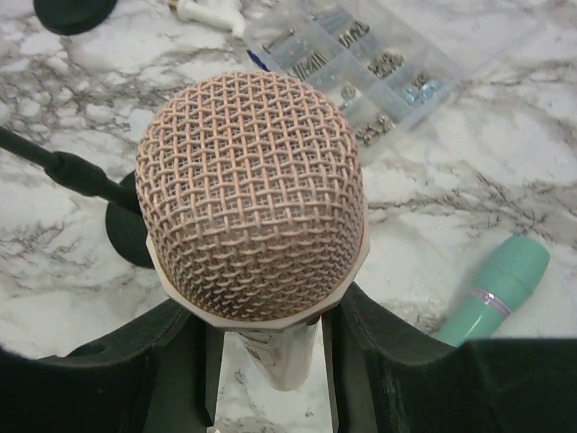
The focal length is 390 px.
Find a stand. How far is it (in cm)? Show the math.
Location: (69, 7)
Edges: (34, 9), (113, 9)
Size in the image = 113 − 34 = 79 px
True size ≈ 10.3 cm
Depth = focal length × true size ÷ size in the image = 390 × 10.3 ÷ 79 = 50.8 cm
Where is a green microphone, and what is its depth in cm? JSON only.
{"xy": [509, 276], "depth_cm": 31.7}
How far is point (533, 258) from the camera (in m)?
0.321
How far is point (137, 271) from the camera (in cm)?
39.6
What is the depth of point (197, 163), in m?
0.065
